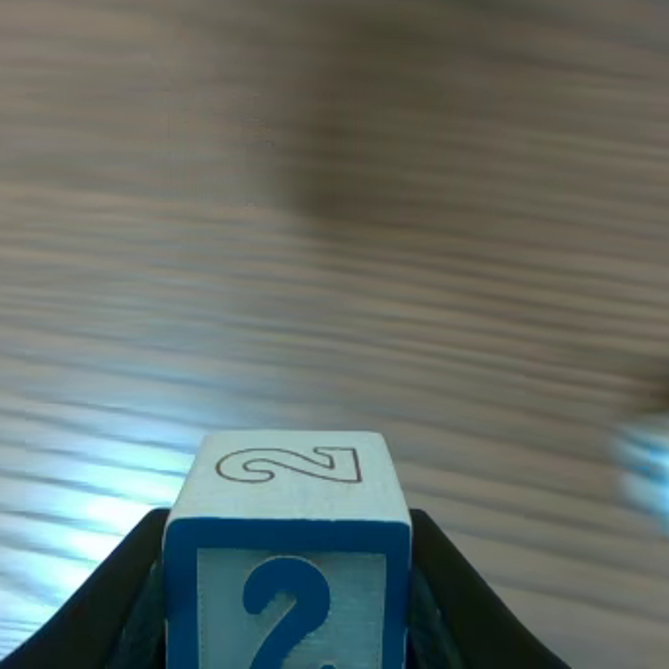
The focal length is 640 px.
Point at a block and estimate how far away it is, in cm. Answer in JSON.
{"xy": [289, 533], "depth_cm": 7.5}
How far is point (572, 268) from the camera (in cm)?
19.6
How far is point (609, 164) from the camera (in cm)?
19.3
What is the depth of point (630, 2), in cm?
18.8
